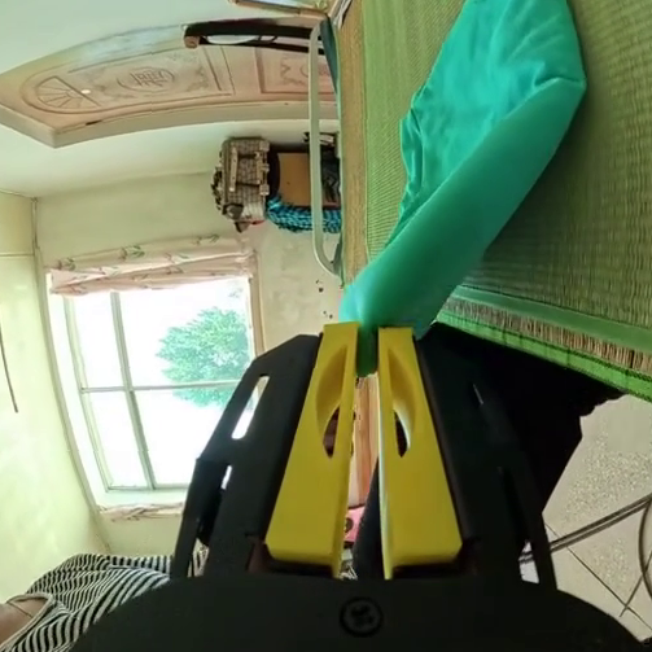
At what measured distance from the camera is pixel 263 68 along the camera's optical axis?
163.4 centimetres

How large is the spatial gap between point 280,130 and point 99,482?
4.319 meters

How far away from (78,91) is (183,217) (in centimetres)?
170.9

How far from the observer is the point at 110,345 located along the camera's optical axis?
3602 mm

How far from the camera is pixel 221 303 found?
3549 mm

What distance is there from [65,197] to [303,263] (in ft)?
8.189

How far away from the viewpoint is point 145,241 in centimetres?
320.5

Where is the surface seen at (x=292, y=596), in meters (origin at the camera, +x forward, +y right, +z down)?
(0.048, -0.006, 0.042)

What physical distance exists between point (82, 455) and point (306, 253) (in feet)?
11.183

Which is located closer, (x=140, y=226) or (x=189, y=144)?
(x=189, y=144)

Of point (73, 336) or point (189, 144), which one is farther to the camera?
point (73, 336)

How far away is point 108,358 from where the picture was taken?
11.920ft

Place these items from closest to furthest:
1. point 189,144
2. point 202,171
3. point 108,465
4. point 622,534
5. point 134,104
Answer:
point 622,534 → point 134,104 → point 189,144 → point 202,171 → point 108,465

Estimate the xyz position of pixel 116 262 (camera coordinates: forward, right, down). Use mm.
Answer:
(3166, -2002, -601)

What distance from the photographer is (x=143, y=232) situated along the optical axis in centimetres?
318.6

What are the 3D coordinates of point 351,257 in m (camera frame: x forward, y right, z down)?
(1.072, 0.074, -0.204)

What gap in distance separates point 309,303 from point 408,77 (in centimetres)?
296.4

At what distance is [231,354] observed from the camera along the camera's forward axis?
12.137 ft

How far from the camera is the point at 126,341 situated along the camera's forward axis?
3.595 m

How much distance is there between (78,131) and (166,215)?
123.9cm

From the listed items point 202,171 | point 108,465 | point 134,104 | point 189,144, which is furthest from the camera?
point 108,465

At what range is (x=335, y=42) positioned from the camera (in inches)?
41.72

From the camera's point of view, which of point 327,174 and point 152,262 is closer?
point 327,174
